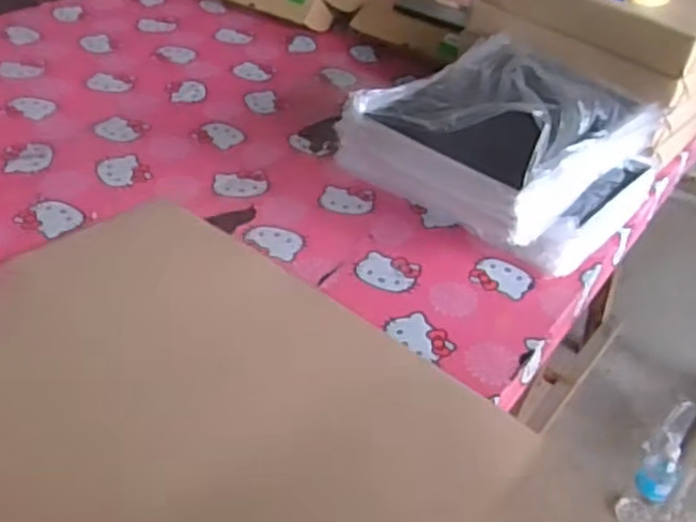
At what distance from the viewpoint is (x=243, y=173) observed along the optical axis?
3.820 feet

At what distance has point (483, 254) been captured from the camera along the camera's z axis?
42.01 inches

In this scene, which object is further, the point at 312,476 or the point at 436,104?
the point at 436,104

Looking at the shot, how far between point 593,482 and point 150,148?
132.2 centimetres

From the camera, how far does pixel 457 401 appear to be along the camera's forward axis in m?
0.818

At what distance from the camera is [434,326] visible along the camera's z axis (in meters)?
0.932

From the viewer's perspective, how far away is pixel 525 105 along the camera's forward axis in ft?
3.221

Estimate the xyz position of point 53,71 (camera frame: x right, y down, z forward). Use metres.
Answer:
(-0.533, -0.345, 1.373)

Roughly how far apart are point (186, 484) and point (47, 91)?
2.904 ft

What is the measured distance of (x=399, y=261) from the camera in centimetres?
102.6

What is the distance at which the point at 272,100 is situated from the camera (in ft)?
4.466

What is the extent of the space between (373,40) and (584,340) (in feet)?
3.187

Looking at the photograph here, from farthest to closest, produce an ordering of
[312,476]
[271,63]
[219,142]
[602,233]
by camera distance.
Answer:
[271,63], [219,142], [602,233], [312,476]

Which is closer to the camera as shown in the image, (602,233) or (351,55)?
(602,233)

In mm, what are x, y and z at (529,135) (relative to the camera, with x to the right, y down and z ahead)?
(233, -161, 969)

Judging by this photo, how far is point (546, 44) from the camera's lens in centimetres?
127.6

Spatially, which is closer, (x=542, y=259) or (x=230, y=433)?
(x=230, y=433)

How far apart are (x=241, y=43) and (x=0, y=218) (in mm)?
723

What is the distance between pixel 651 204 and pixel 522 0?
40.3 centimetres

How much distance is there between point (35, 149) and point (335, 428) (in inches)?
27.62

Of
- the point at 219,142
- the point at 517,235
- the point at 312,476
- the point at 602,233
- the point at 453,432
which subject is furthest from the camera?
the point at 219,142

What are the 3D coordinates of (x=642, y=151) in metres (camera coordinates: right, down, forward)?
(0.470, -0.176, 1.210)

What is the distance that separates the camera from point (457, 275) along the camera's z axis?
102.1 centimetres
